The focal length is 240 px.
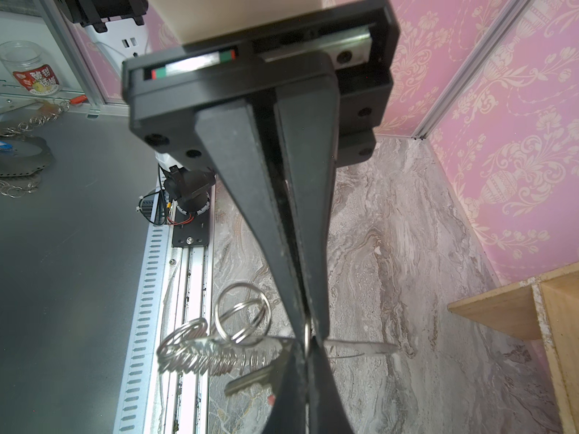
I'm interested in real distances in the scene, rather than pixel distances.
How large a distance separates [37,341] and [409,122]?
1.068m

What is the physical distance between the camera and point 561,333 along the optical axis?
333mm

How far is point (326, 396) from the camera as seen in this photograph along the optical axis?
0.066 meters

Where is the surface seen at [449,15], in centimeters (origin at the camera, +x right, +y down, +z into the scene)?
(40.4, -47.6, 57.6)

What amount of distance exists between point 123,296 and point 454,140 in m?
0.969

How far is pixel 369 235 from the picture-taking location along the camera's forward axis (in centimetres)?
61.7

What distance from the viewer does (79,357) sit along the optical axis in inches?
16.51

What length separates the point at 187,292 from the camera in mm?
490

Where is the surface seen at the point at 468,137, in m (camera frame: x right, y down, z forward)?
(0.557, -0.230, 0.715)

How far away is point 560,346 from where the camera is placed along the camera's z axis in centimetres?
32.4

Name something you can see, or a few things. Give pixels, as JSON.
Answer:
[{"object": "keys", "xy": [249, 379]}]

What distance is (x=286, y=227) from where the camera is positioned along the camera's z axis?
0.084m

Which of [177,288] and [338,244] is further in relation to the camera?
[338,244]

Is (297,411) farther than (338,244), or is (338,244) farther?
(338,244)

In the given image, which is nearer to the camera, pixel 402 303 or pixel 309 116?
pixel 309 116

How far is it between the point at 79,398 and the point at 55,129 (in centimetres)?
55.0

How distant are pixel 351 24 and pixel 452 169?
2.858 feet

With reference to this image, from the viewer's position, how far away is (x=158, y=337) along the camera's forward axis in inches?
17.65
